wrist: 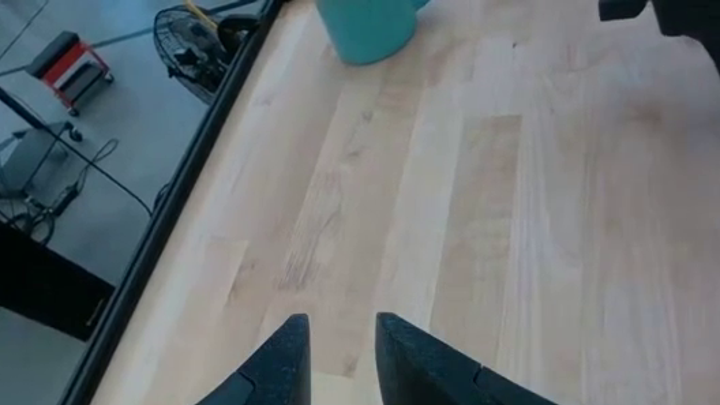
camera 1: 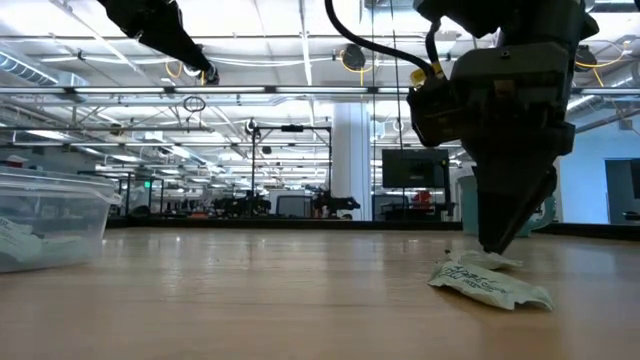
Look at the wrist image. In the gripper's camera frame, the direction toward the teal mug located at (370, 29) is up.
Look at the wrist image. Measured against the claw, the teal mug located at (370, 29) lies right.
